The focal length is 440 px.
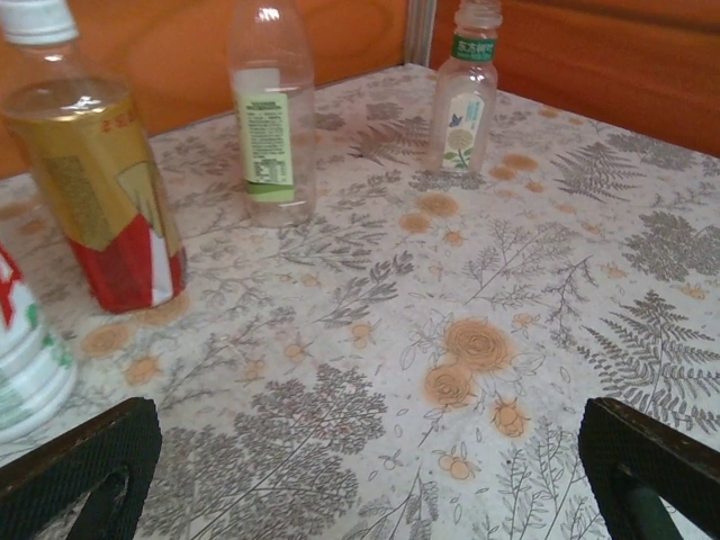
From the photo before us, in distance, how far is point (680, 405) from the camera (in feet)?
0.86

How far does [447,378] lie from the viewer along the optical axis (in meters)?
0.27

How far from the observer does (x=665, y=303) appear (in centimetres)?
33.2

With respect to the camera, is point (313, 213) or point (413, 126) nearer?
point (313, 213)

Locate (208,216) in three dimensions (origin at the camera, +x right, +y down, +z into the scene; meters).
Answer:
(-0.137, -0.047, 0.394)

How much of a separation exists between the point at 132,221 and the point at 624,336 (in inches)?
13.05

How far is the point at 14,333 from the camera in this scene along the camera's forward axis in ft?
0.67

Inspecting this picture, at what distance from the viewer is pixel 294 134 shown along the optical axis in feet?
1.08

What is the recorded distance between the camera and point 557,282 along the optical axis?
34.5 cm

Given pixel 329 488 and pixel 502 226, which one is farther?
pixel 502 226

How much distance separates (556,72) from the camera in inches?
26.00

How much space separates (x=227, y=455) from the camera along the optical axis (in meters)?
0.23

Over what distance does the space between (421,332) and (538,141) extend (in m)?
0.37

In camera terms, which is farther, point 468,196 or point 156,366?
point 468,196

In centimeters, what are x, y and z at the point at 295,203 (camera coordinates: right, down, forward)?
(-5.5, -5.5, 36.8)

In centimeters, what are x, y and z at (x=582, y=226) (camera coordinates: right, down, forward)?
(20.6, -3.9, 40.6)

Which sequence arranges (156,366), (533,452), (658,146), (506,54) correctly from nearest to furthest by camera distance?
(533,452) → (156,366) → (658,146) → (506,54)

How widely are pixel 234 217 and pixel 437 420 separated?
0.25 metres

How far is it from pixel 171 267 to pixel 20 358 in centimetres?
10.3

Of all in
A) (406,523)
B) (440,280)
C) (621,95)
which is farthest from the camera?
(621,95)

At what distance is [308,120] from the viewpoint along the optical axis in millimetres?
338

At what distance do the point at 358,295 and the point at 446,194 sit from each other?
0.17 meters

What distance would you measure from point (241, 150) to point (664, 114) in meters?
0.57
